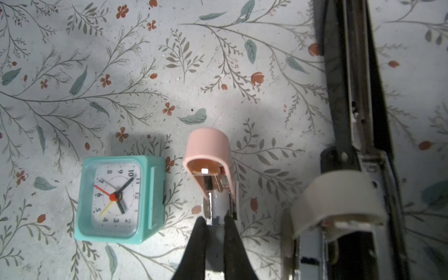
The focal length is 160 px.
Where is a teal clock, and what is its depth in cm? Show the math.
Location: (120, 212)
Opposite edges: (78, 196), (162, 201)
Apparent size = √((162 - 78)² + (201 - 196)²) = 84 px
True size ≈ 6.5 cm
Depth = focal length · true size / apparent size = 160 · 6.5 / 84 = 12.4 cm
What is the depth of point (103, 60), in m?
0.178
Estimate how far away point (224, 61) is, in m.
0.150
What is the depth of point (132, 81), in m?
0.167
